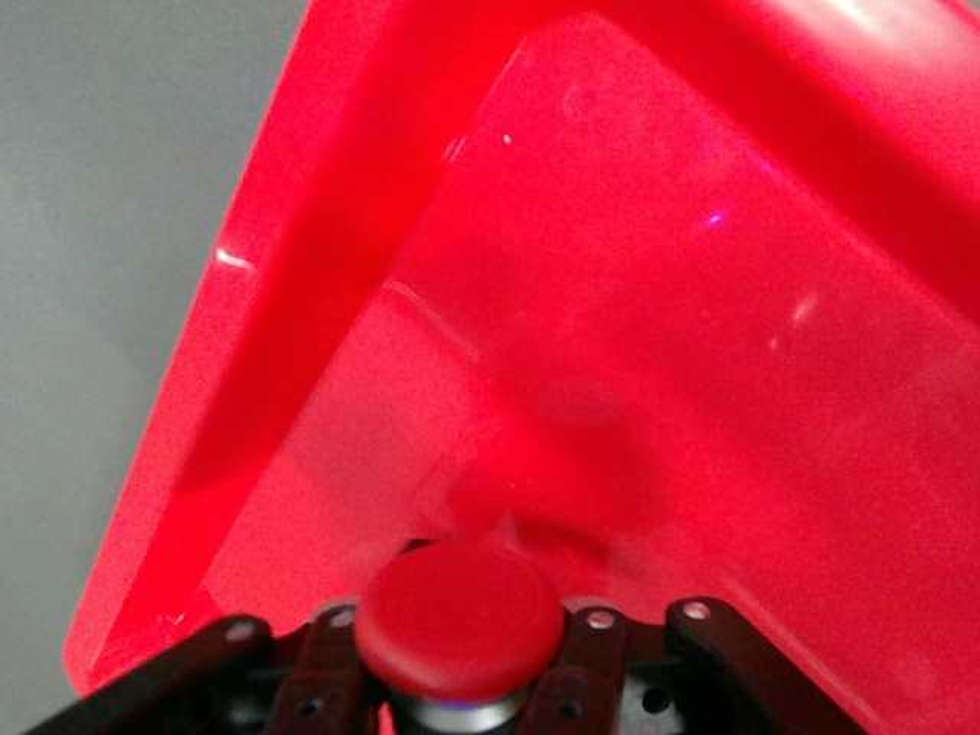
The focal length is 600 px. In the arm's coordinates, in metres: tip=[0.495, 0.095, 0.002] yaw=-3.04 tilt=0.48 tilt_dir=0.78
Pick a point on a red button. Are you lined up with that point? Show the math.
Red button: at (460, 617)
Going straight down, the gripper lands at: (472, 574)
Gap right in the picture ≈ 0.023 m (measured in the arm's xy plane; from this camera angle, the point appears left of the landing spot)
Gap up in the picture ≈ 0.041 m (measured in the arm's xy plane; from this camera angle, the point appears below the landing spot)
Picture right, in the arm's axes = (cos(yaw), sin(yaw)) = (cos(-3.04), sin(-3.04)) = (-0.995, -0.101)
Picture up, in the arm's axes = (-sin(yaw), cos(yaw)) = (0.101, -0.995)
Move = gap right * picture right + gap up * picture up = 0.023 * (-0.995, -0.101) + 0.041 * (0.101, -0.995) = (-0.019, -0.043) m
Goal = tip + move = (0.495, 0.095) + (-0.019, -0.043) = (0.476, 0.052) m
Distance to move = sqrt((-0.019)^2 + (-0.043)^2) = 0.047 m
Lined up (within 0.02 m)? 0.047 >= 0.02, so no
